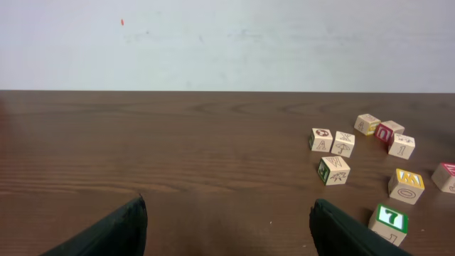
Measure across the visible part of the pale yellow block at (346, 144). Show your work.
Physical span ≈ 3.0 cm
Opposite edges: (334, 142), (353, 146)
Span in pixels = sqrt((353 - 334)^2 + (146 - 142)^2) = 19 px
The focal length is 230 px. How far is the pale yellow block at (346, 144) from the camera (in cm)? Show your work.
Distance = focal length * physical span / span in pixels = 230 * 3.0 / 19 = 36.3 cm
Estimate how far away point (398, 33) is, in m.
0.544
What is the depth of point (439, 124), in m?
0.491
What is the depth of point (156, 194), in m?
0.314
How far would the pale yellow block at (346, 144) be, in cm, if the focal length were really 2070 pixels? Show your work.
Distance = focal length * physical span / span in pixels = 2070 * 3.0 / 19 = 326.8 cm
